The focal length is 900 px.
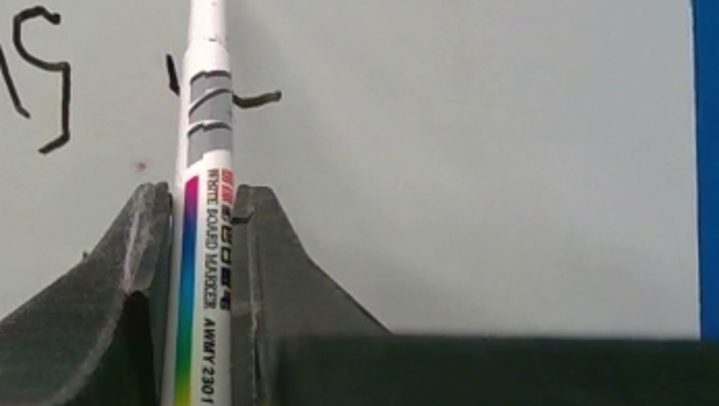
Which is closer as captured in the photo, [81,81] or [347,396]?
[347,396]

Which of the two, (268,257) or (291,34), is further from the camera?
(291,34)

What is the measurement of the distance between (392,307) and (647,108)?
3.14 inches

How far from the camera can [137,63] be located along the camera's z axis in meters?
0.22

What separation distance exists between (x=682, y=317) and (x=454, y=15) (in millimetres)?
90

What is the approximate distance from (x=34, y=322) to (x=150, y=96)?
147mm

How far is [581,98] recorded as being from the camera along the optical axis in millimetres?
208

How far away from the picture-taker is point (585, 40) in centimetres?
20.3

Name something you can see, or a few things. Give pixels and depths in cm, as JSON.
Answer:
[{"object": "marker", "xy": [202, 112], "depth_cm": 16.0}]

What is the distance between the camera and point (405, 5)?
206 millimetres

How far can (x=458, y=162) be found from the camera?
219 mm

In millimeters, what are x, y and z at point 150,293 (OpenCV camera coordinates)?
(-23, 10, 97)

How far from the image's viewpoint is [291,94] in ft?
0.72

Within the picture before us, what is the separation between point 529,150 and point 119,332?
0.480ft

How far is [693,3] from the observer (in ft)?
0.64

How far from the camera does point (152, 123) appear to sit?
22.9 cm

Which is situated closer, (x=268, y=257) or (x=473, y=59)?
(x=268, y=257)

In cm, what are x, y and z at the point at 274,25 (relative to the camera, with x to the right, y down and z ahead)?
(-2.1, -4.3, 21.3)
